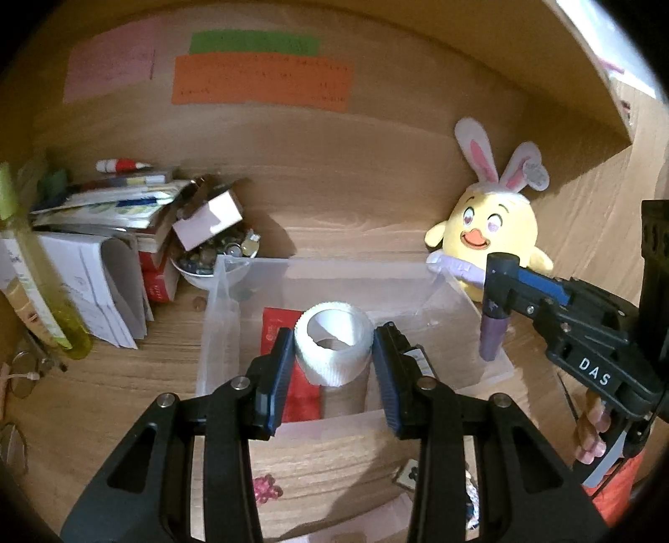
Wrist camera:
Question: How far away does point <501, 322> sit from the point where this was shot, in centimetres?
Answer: Roughly 15.5 centimetres from the viewpoint.

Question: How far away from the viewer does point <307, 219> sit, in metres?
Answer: Somewhere near 0.355 metres.

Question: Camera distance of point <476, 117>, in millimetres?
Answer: Close to 302 millimetres.

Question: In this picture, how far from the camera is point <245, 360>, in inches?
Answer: Looks like 9.1 inches.

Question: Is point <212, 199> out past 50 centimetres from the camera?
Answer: no

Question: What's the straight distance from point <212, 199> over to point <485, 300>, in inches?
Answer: Best guess: 10.3 inches.

